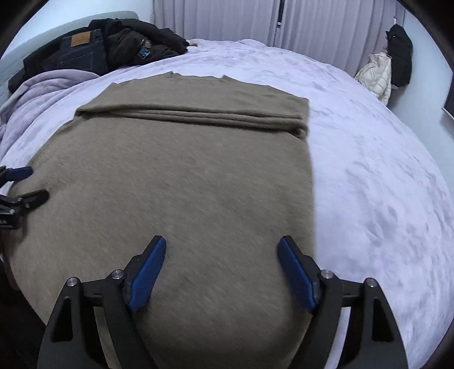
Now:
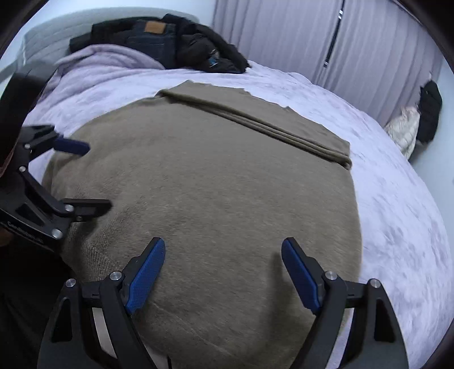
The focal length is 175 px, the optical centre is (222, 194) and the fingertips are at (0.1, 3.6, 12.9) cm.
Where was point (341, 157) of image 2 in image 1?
[289, 124]
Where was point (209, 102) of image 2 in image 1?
[122, 105]
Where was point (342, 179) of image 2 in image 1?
[294, 152]
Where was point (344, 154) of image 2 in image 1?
[295, 117]
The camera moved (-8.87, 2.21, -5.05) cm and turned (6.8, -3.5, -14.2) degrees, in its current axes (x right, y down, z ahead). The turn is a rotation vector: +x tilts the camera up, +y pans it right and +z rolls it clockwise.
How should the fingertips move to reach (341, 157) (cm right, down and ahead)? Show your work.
In image 1: (289, 124)
Lens distortion: too large to triangulate
Depth by eye ≈ 23.3 cm
Right of the camera ≈ 19.5 cm
Down from the camera ≈ -5.9 cm
Offset = (right, down, depth) − fingertips = (19.5, -5.9, 23.3) − (0.1, 3.6, 12.9) = (19.4, -9.5, 10.4) cm
Between the fingers? no
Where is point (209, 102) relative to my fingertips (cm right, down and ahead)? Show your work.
In image 1: (122, 105)
Lens distortion: too large to triangulate
Depth by eye ≈ 28.1 cm
Right of the camera ≈ -2.3 cm
Down from the camera ≈ -16.3 cm
Offset = (right, down, depth) − fingertips = (-2.3, -16.3, 28.1) − (0.1, 3.6, 12.9) = (-2.4, -19.9, 15.2) cm
Between the fingers? no
